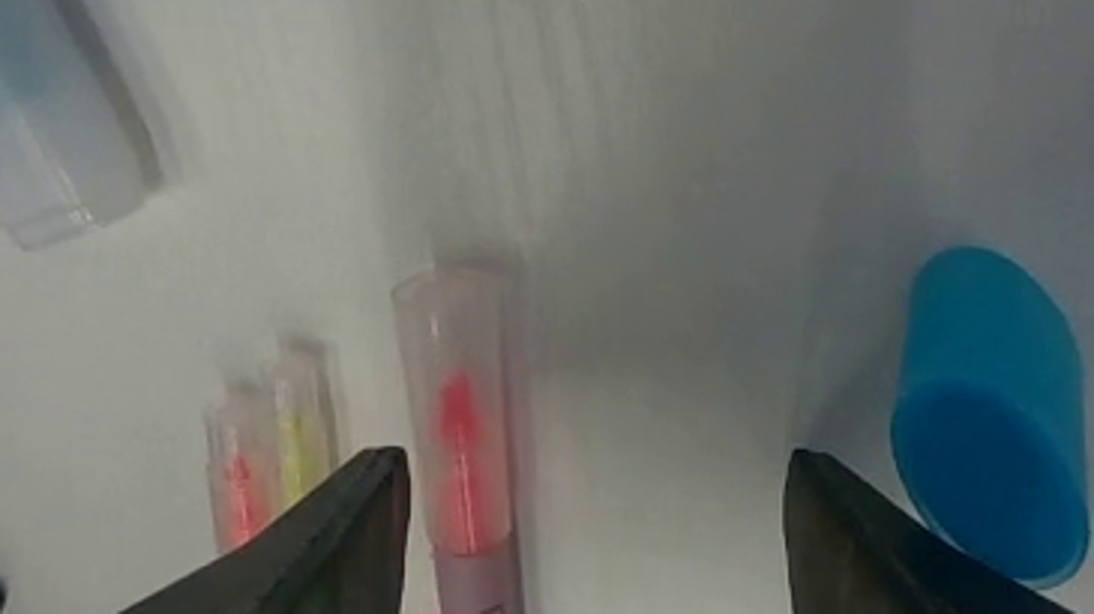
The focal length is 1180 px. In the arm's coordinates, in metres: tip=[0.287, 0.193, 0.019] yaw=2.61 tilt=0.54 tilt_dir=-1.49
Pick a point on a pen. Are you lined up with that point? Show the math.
Pen: pixel (448, 312)
Spot straight below the gripper: (622, 436)
Error right in the picture ≈ -0.022 m
Error up in the picture ≈ 0.017 m
Picture right, in the arm's axes = (cos(yaw), sin(yaw)) = (cos(2.61), sin(2.61)) = (-0.862, 0.507)
Picture up, in the arm's axes = (-sin(yaw), cos(yaw)) = (-0.507, -0.862)
Move = error right × picture right + error up × picture up = -0.022 × (-0.862, 0.507) + 0.017 × (-0.507, -0.862) = (0.010, -0.026) m
Target = tip + move = (0.287, 0.193) + (0.010, -0.026) = (0.297, 0.167) m
Length of the move = √(0.010² + (-0.026)²) = 0.028 m
Lined up (within 0.02 m)? 0.028 ≥ 0.02, so no
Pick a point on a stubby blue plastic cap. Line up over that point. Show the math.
Stubby blue plastic cap: pixel (987, 426)
Spot straight below the gripper: (622, 436)
Error right in the picture ≈ 0.046 m
Error up in the picture ≈ 0.024 m
Picture right, in the arm's axes = (cos(yaw), sin(yaw)) = (cos(2.61), sin(2.61)) = (-0.862, 0.507)
Picture up, in the arm's axes = (-sin(yaw), cos(yaw)) = (-0.507, -0.862)
Move = error right × picture right + error up × picture up = 0.046 × (-0.862, 0.507) + 0.024 × (-0.507, -0.862) = (-0.052, 0.003) m
Target = tip + move = (0.287, 0.193) + (-0.052, 0.003) = (0.235, 0.196) m
Length of the move = √((-0.052)² + 0.003²) = 0.052 m
Lined up to begin with (within 0.02 m)? 0.052 ≥ 0.02, so no
